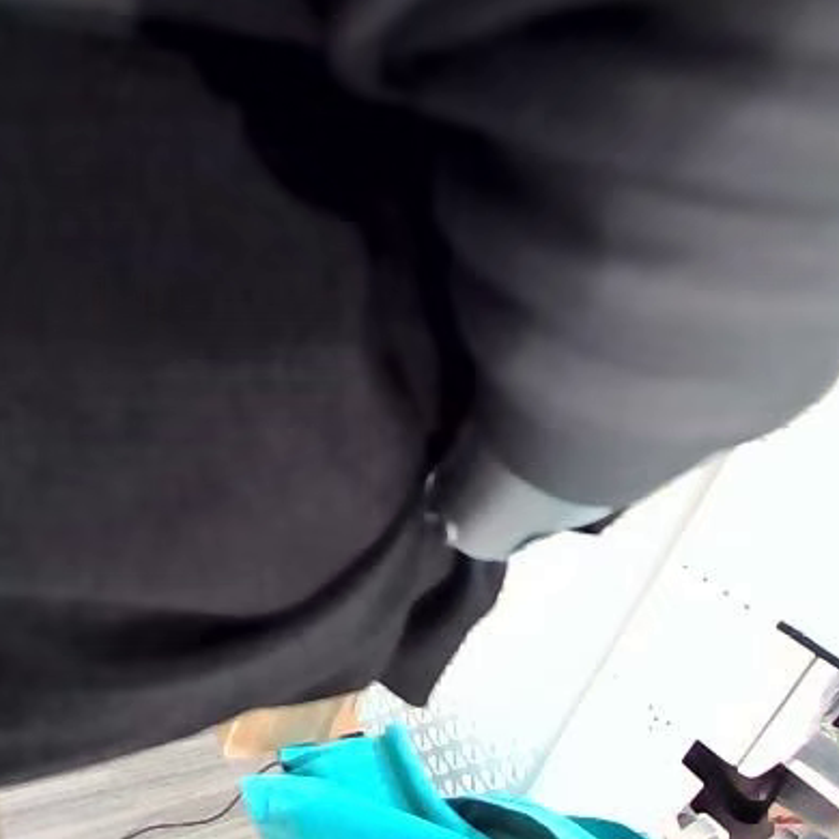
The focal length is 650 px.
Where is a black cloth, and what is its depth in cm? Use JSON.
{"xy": [48, 416], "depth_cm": 6.6}
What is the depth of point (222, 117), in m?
0.07
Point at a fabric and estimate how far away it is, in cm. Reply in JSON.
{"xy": [721, 93], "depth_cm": 4.6}
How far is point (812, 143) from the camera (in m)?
0.05
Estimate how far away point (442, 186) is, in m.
0.07
